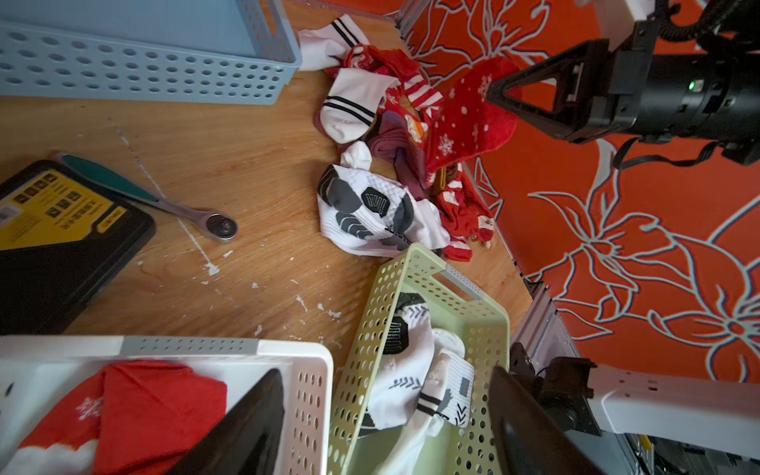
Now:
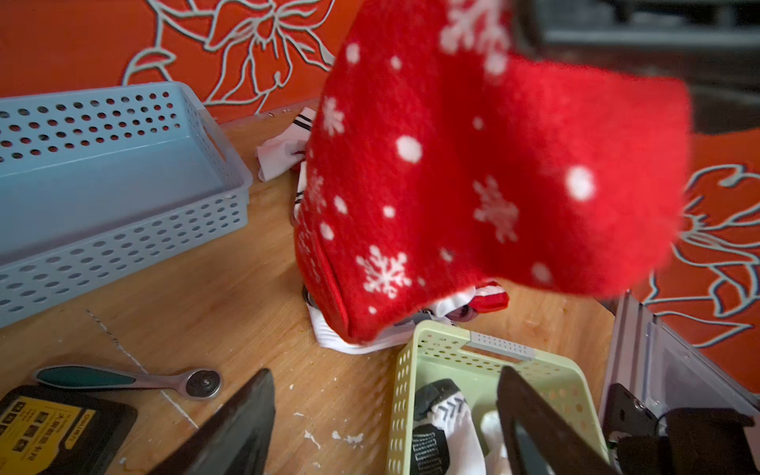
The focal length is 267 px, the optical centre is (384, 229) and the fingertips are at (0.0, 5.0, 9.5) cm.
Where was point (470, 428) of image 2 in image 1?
[428, 328]
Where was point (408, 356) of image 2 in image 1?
[397, 265]
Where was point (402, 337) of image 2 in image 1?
[390, 252]
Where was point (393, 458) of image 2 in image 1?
[366, 332]
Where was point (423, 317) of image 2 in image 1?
[407, 246]
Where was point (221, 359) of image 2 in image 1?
[236, 214]
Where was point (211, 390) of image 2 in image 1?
[227, 234]
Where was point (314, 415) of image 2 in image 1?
[306, 286]
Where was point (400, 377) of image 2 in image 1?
[382, 281]
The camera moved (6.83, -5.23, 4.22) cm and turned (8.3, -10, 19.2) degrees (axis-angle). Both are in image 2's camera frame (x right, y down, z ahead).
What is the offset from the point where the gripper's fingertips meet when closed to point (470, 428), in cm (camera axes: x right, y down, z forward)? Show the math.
Same point in image 1: (428, 328)
Lens distortion: small
With the camera's turn undone = (428, 328) rotated by (-8.3, 10, -19.2) degrees = (523, 350)
Shift in y = 350 - 428 = -78 px
Pixels from centre = 350 - 229 = 121 px
Depth = (focal length * move down - pixels from centre * move ahead) / shift = (267 * (-5.23) - 121 * 4.22) / (-78) = (-1396.41 - 510.62) / (-78) = -1907.03 / (-78) = 24.4 cm
Right of the camera ≈ 8.0 cm
Down from the camera ≈ 17.1 cm
Offset = (right, down, depth) - fingertips = (8.0, 17.1, 24.4) - (0.0, 5.0, 9.5) = (8.0, 12.1, 14.9) cm
Is that point where the fingertips would close? no
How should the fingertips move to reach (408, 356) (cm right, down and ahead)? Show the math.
Same point in image 1: (397, 265)
Lens distortion: small, but non-square pixels can throw off triangulation
Estimated depth ≈ 28.4 cm
Right of the camera ≈ 2.6 cm
Down from the camera ≈ 12.6 cm
Offset = (right, down, depth) - fingertips = (2.6, 12.6, 28.4) - (0.0, 5.0, 9.5) = (2.6, 7.6, 18.9) cm
Is that point where the fingertips would close? no
